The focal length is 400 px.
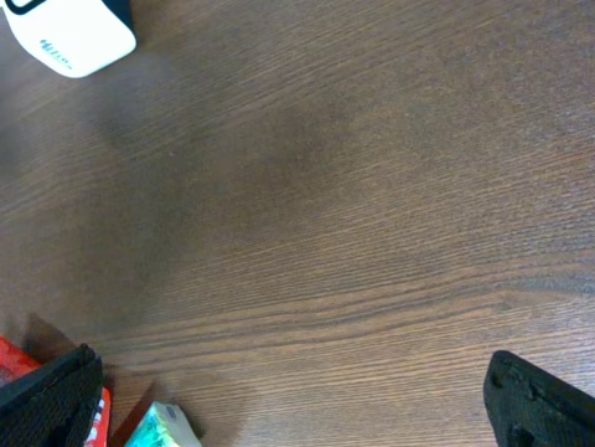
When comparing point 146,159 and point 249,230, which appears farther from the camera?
point 146,159

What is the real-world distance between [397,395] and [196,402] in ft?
0.474

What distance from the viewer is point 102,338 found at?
330 mm

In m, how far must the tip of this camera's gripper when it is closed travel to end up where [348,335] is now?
0.170

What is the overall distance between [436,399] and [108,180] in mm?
306

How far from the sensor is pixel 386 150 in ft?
0.864

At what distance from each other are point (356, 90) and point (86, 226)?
0.845 feet

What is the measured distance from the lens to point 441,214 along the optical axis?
0.807 ft

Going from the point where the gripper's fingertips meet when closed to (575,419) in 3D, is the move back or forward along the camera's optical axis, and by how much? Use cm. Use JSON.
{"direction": "back", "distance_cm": 2.8}

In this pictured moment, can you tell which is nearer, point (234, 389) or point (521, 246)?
point (521, 246)

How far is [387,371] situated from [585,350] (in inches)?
4.14

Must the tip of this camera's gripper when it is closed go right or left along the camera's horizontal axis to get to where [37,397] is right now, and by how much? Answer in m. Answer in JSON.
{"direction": "left", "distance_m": 0.045}

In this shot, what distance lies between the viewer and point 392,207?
257mm

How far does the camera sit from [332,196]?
0.272 metres

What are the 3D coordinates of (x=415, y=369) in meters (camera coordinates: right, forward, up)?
(0.070, 0.240, -0.087)

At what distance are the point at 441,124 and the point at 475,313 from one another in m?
0.116

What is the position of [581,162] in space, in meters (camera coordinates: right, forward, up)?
(0.157, 0.223, 0.034)

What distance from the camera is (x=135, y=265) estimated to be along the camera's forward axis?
32.6 cm

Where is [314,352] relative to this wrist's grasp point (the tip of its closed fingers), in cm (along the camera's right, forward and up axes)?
(1.2, 16.9, -4.9)

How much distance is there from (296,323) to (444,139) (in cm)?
15.2

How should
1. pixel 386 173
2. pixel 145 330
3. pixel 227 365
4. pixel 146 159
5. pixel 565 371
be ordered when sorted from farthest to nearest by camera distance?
pixel 146 159 → pixel 145 330 → pixel 227 365 → pixel 386 173 → pixel 565 371

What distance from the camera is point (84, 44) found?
0.334m

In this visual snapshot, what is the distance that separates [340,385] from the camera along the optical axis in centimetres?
25.5

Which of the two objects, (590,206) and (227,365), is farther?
(227,365)

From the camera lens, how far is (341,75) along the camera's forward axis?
0.923ft

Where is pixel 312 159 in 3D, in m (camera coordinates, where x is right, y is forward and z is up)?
(0.011, 0.281, 0.045)

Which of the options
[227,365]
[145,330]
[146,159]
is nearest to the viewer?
[227,365]
